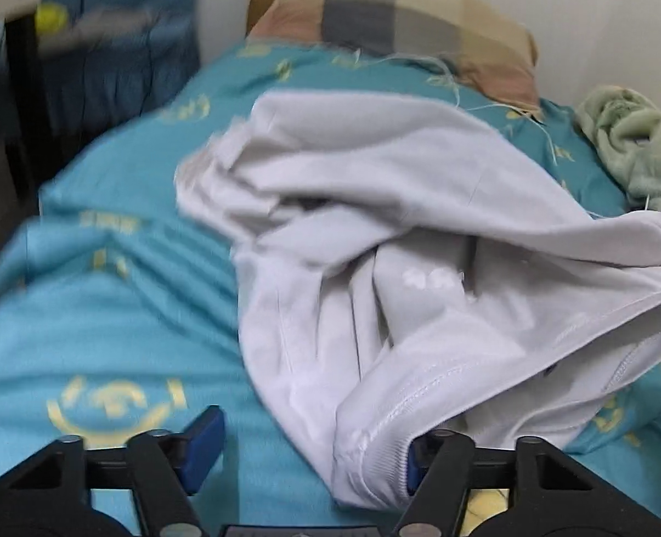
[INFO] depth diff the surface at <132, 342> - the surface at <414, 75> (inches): -22.5
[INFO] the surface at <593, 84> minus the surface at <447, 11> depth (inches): 10.6
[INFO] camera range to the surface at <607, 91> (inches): 29.1
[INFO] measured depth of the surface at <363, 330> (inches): 8.3
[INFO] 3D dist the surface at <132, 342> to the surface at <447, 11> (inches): 42.0
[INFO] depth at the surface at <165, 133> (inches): 16.8
